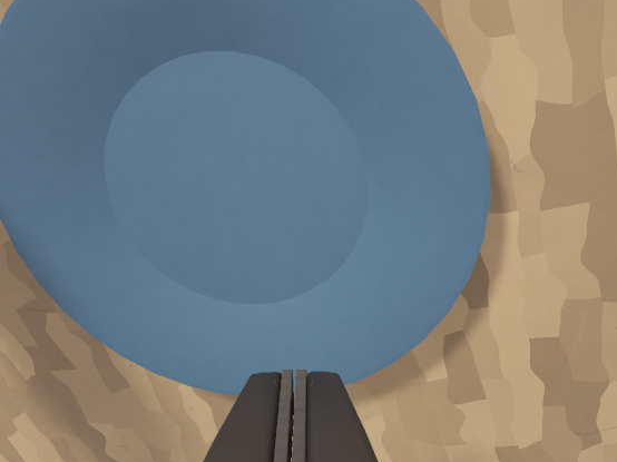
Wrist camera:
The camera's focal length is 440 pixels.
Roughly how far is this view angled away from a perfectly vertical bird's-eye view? 29°
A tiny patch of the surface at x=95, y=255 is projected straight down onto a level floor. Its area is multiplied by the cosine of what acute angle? 20°
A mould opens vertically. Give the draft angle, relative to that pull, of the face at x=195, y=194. 90°
